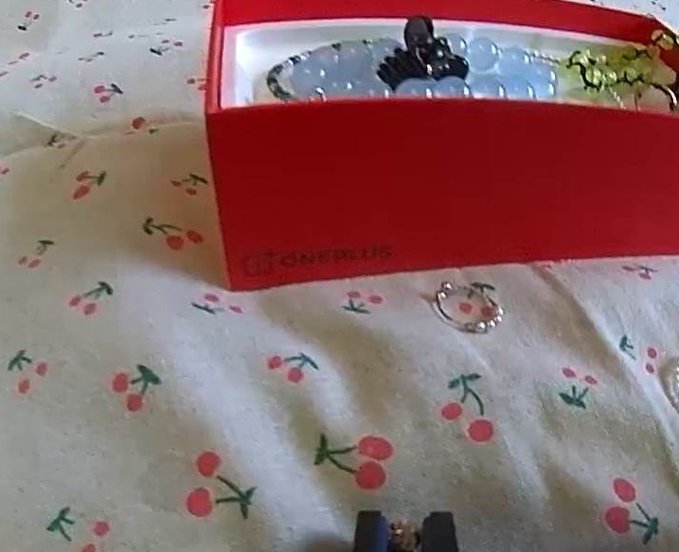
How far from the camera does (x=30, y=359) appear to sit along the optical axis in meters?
0.136

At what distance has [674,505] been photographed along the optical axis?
0.384 ft

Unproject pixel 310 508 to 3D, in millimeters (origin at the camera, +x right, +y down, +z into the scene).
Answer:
(-7, 48, 116)

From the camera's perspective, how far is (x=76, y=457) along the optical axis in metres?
0.119

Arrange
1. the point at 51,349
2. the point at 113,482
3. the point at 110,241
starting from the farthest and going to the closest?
the point at 110,241 → the point at 51,349 → the point at 113,482

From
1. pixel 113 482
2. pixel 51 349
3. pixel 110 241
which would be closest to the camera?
pixel 113 482

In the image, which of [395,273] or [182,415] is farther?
[395,273]

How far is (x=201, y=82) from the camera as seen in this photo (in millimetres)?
234

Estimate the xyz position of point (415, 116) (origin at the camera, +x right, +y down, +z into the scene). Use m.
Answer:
(0.017, -0.038, 0.132)

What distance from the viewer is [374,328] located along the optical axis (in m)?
0.152

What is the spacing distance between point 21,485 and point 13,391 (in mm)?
26

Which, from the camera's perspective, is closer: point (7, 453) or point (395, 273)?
point (7, 453)

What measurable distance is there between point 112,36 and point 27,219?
0.479 feet

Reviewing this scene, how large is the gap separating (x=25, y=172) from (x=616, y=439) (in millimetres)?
211

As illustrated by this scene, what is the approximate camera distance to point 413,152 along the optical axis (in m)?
0.139

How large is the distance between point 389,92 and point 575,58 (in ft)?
0.264

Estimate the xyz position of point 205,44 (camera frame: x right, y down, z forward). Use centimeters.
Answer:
(-6.1, -10.5, 24.3)

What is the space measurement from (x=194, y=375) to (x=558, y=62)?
165 mm

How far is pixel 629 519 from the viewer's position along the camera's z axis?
0.115 m

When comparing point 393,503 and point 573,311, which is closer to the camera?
point 393,503

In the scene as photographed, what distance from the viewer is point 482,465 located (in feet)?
0.410

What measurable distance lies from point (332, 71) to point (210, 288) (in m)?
0.074

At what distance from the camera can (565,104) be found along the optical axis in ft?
0.440
